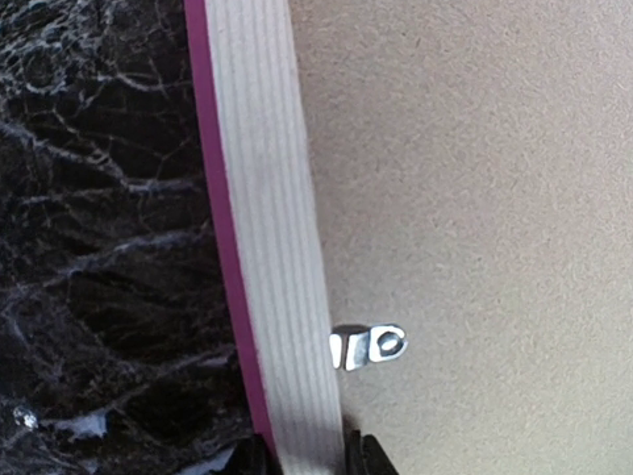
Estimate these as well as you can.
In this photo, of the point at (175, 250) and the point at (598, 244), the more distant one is the point at (598, 244).
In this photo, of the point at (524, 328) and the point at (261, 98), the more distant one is the point at (524, 328).
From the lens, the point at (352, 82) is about 8.9 centimeters away.
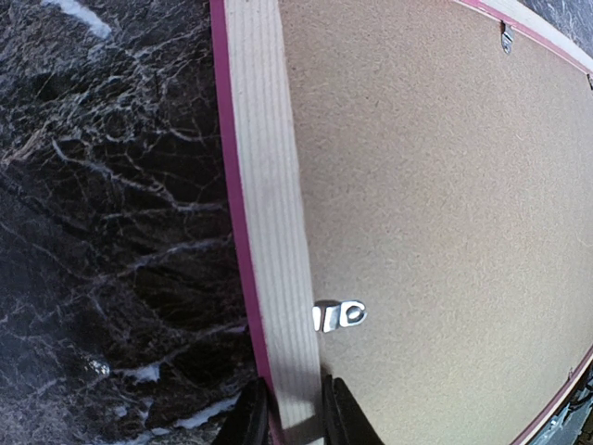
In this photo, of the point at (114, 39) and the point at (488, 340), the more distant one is the point at (488, 340).
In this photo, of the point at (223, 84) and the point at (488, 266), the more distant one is the point at (488, 266).
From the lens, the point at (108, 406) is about 8.1 centimeters away.
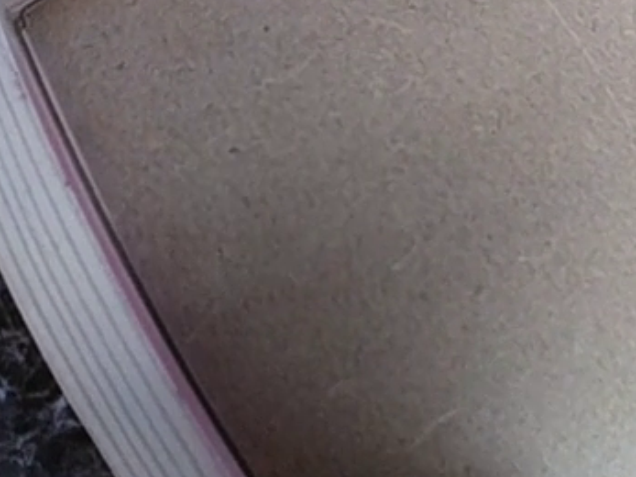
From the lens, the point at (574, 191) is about 9.3 centimeters away.
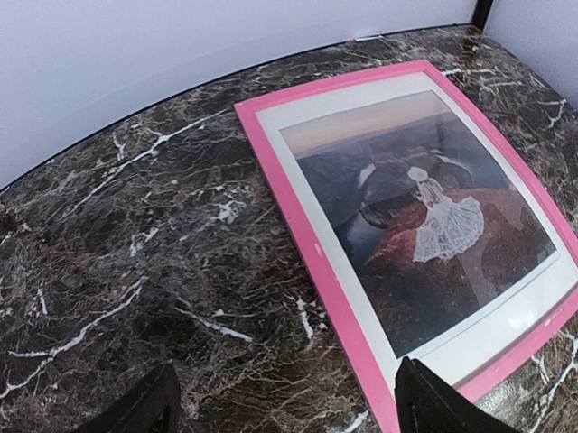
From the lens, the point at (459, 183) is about 32.9 centimeters away.
